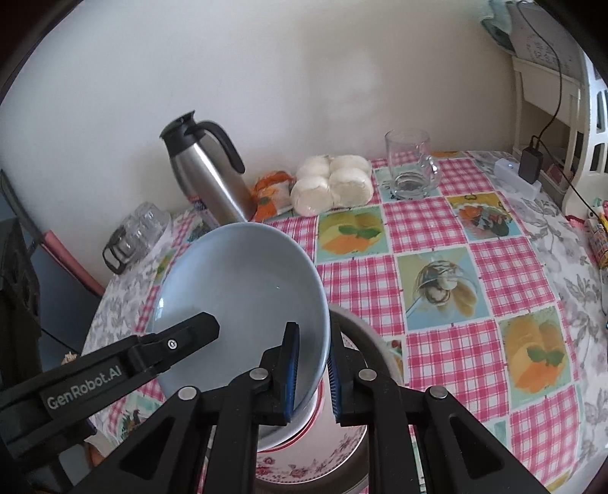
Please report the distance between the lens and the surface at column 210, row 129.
Somewhere near 13.0 in.
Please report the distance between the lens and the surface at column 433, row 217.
Somewhere near 13.6 in.
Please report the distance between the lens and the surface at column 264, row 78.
Somewhere near 15.5 in.
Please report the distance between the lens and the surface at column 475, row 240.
Somewhere near 11.5 in.
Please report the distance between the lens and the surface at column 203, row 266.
Somewhere near 5.7 in.
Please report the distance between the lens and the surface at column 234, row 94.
Somewhere near 16.7 in.
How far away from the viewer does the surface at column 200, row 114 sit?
Depth: 18.1 in.
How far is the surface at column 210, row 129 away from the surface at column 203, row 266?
Around 12.7 in.
